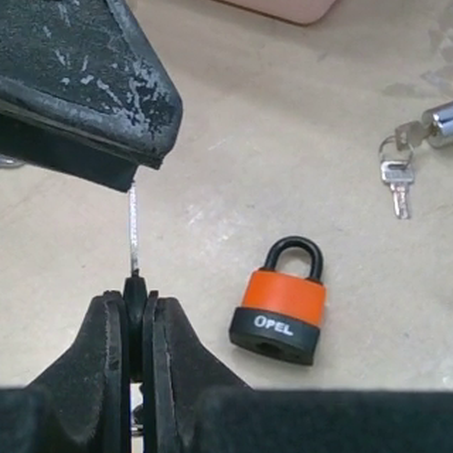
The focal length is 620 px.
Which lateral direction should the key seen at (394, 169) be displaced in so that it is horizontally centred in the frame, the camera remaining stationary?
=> left
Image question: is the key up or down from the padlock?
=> up
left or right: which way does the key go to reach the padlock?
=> left
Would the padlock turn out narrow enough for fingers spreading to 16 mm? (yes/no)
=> no
